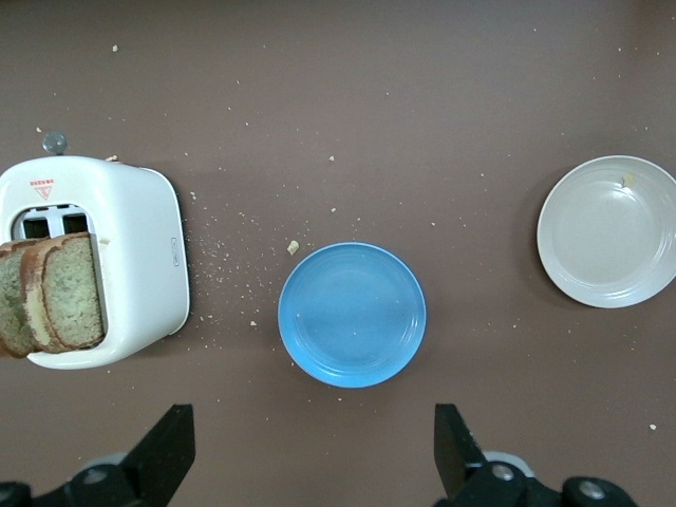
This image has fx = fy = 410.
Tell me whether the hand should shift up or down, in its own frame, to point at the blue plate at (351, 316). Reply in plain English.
The gripper should go down.

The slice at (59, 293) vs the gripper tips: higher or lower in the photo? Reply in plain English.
The slice at (59, 293) is higher in the photo.

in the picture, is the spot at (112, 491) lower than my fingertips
Yes.

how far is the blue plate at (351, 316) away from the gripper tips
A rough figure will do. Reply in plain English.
The blue plate is 40 centimetres away.

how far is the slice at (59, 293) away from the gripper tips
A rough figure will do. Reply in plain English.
The slice at (59, 293) is 32 centimetres away.

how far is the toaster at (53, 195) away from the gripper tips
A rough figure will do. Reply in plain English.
The toaster is 39 centimetres away.

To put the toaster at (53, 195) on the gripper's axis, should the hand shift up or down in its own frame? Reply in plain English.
Move the gripper up.

